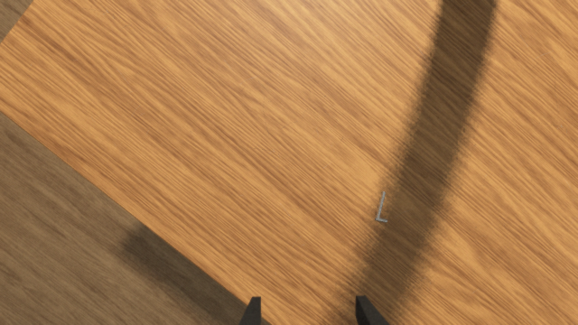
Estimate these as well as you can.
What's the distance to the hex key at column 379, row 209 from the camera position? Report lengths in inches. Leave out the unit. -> 17.1
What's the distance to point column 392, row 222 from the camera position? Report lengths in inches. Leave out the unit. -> 17.3
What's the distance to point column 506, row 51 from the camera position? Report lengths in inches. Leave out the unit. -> 16.7
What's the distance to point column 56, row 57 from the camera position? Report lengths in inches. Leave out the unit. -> 16.2
